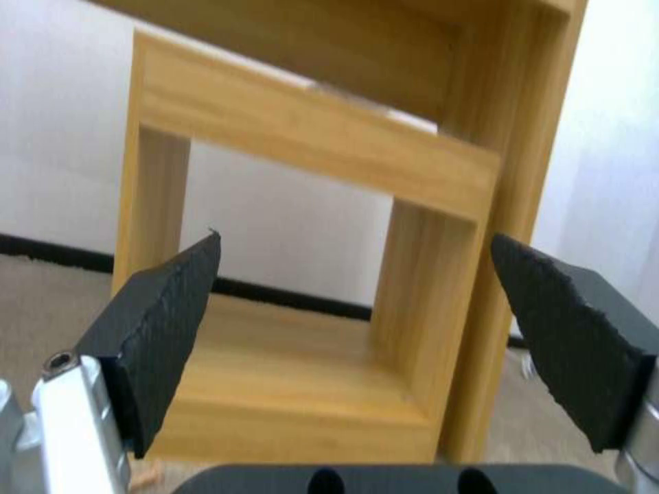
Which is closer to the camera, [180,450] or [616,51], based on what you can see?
[180,450]

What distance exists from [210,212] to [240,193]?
4.30 inches

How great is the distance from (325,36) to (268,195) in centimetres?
46.1

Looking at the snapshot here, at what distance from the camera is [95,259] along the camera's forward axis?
104.6 cm

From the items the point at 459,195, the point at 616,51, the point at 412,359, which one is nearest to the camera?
the point at 459,195

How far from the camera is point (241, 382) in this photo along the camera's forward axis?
591 millimetres

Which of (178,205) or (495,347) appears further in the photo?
(178,205)

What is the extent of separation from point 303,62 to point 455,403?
0.672 m

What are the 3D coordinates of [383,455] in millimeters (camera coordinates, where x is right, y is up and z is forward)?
(102, -283, 601)

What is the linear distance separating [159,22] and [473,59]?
0.723 meters

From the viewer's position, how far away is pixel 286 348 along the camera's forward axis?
28.90 inches

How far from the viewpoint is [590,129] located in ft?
4.310

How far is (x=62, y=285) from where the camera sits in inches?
36.15

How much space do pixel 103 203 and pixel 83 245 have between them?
0.122 metres

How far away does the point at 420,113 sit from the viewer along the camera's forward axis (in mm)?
869

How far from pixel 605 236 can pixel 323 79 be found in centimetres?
136.6

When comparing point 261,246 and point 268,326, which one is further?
point 261,246

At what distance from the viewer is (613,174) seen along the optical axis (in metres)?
1.365

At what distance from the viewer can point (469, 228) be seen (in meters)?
0.595

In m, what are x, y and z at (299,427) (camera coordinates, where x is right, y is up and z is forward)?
(-0.047, -0.229, 0.564)

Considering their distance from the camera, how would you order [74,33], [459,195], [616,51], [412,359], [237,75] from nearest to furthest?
[237,75], [459,195], [412,359], [74,33], [616,51]

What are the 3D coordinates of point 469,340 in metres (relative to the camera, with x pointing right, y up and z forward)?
(0.283, -0.137, 0.654)

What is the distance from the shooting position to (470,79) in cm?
76.6
